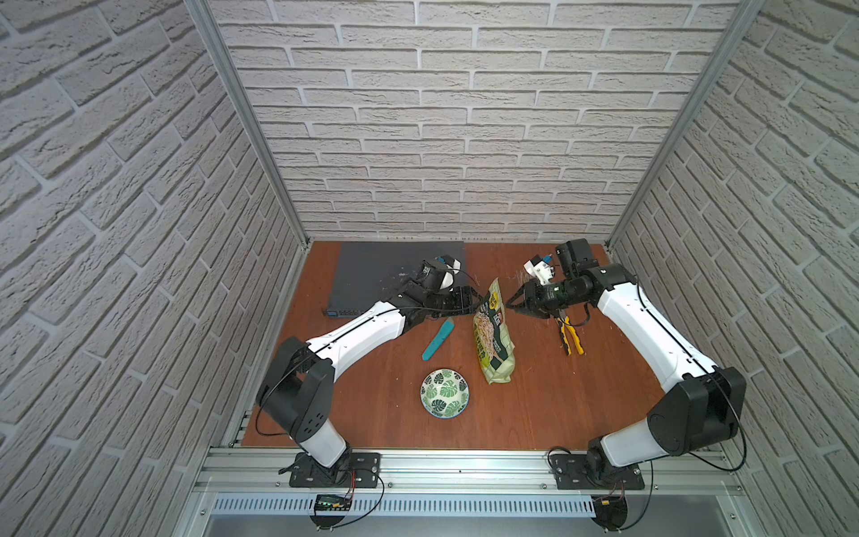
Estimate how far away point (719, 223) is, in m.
0.785
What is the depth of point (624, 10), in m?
0.722
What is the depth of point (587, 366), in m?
0.923
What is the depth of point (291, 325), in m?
1.007
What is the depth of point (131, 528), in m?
0.585
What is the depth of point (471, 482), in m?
0.744
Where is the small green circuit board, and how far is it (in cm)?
(329, 503), 73.0 cm
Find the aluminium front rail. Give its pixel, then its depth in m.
(418, 471), 0.769 m
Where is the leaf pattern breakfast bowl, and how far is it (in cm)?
(444, 392), 86.2 cm
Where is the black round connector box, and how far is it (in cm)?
(611, 511), 71.3 cm
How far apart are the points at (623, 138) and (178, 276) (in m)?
1.189
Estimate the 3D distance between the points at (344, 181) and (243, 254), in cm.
38.0
